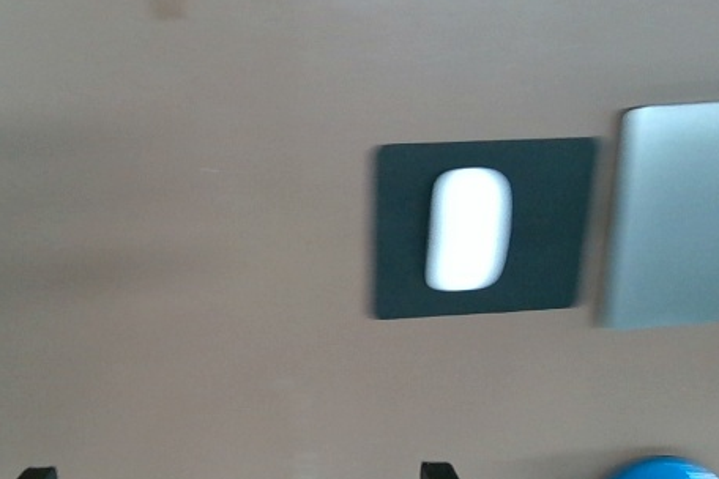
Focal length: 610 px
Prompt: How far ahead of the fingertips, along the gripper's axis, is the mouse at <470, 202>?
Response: 38.0 cm.

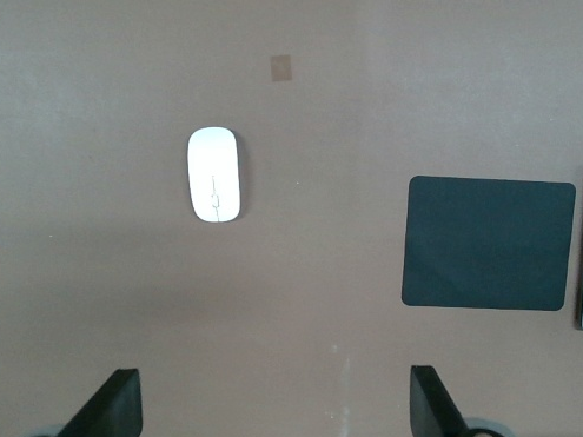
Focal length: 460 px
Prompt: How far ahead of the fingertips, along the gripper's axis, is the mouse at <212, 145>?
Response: 38.6 cm.

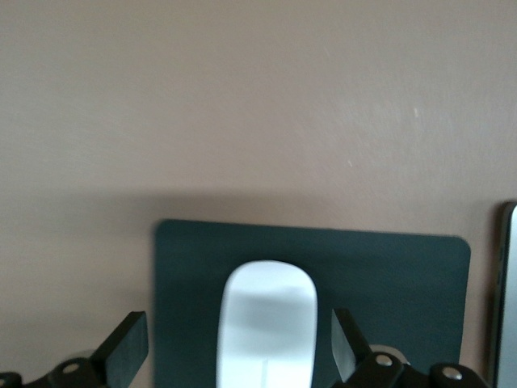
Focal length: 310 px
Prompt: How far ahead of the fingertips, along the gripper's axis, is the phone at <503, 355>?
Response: 2.5 cm.

